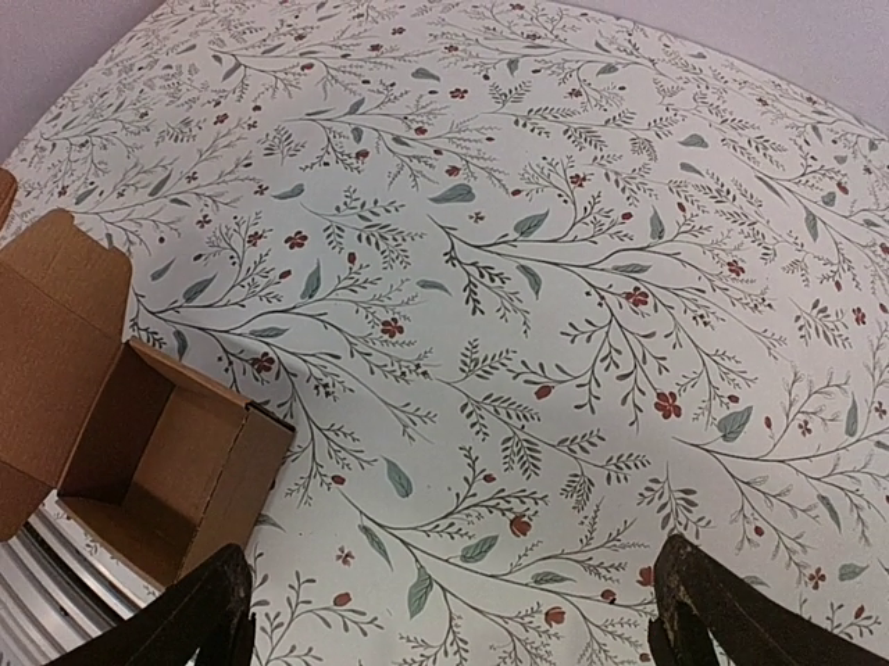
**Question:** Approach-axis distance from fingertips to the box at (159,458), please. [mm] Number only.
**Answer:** 145

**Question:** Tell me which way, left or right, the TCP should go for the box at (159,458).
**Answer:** left

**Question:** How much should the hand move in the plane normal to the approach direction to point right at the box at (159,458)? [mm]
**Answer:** left 191 and down 102

